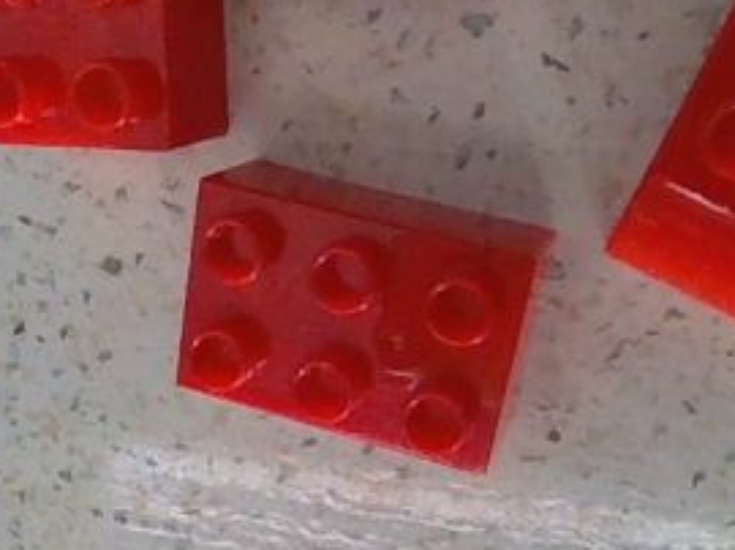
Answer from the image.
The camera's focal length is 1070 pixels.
**Is the camera more than 6.2 centimetres away from the red brick located at x=360, y=314? Answer yes or no.**
Yes.

**Say how much deeper the spot at pixel x=191, y=545 sits than the spot at pixel x=319, y=398. Use cm. Roughly is fine.**
4 centimetres.

**I'd like to know the distance between the red brick located at x=360, y=314 and the spot at pixel x=178, y=126. Use cm. Roughly is fine.**
4 centimetres.

**I'd like the distance from the camera to the spot at pixel x=439, y=396. Use cm. Roughly is fine.**
14 centimetres.

**What's the depth to the spot at pixel x=178, y=126? Use cm. Roughly is fine.**
15 centimetres.

**Does the spot at pixel x=488, y=162 fall at a range of less than 7 centimetres from the camera? Answer yes or no.**
No.

**how far apart the spot at pixel x=504, y=260 and the spot at pixel x=319, y=398
Use cm. Roughly is fine.**
3 centimetres.

